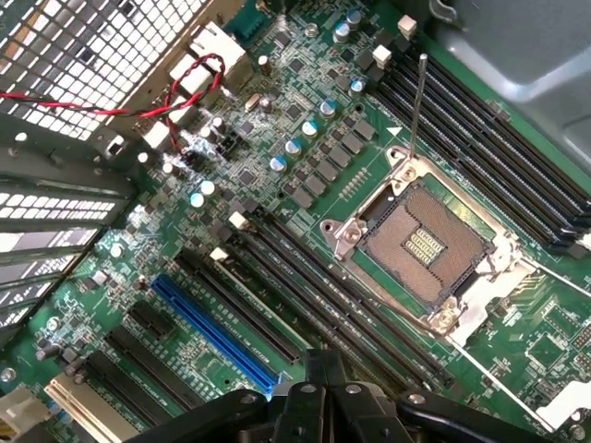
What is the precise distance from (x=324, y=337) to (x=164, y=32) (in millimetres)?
173

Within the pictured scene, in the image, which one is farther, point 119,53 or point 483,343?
point 483,343

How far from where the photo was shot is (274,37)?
0.686 ft

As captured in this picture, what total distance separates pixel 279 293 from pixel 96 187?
0.110 metres

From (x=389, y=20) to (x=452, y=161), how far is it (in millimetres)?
89

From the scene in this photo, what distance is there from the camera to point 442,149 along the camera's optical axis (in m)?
0.203

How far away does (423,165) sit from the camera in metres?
0.205

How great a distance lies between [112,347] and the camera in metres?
0.206

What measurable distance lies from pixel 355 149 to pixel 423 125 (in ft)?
0.131

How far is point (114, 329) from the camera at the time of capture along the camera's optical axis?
207mm

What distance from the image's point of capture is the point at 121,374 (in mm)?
212

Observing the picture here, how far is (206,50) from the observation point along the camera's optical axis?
0.593 ft

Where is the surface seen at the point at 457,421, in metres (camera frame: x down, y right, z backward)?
(0.049, 0.040, -0.089)

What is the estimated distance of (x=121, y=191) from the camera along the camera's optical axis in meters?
0.200

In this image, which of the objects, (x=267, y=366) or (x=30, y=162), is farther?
(x=267, y=366)

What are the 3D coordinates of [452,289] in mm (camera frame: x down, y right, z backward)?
(36, 89, -204)

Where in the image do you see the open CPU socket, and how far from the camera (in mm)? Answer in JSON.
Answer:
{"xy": [426, 245], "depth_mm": 207}
